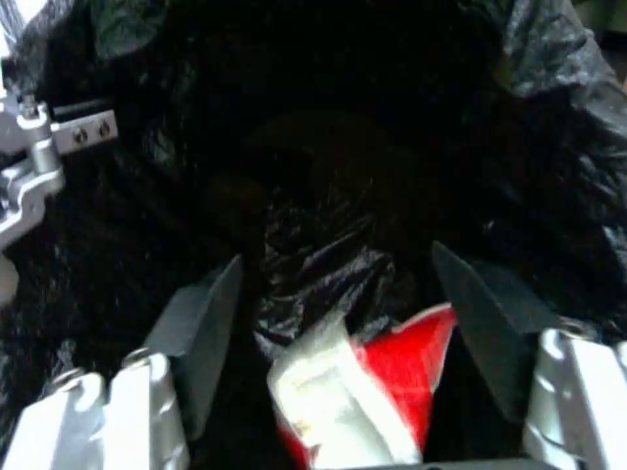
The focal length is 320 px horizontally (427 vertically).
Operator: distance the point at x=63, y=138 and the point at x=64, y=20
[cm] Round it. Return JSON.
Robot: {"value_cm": 4}
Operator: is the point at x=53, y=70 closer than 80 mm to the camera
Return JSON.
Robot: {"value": false}
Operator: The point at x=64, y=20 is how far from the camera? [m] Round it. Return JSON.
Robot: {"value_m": 0.14}
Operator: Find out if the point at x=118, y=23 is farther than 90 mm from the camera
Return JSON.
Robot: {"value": true}
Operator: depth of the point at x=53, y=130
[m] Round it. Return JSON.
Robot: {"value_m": 0.14}
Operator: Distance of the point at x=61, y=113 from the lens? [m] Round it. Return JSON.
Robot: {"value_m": 0.15}
